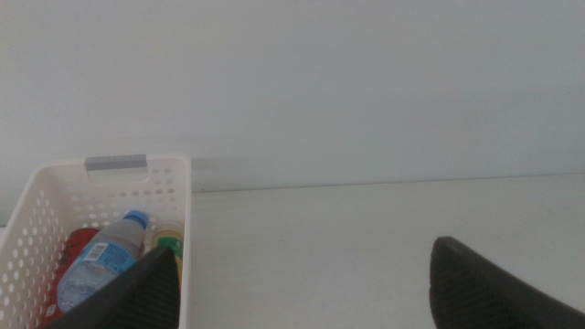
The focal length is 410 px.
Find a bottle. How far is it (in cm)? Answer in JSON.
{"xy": [112, 251], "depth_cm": 45.1}
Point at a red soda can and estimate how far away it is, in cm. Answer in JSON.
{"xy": [82, 236], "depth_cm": 55.7}
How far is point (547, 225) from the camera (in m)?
0.639
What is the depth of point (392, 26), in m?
0.542
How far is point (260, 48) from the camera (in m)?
0.544
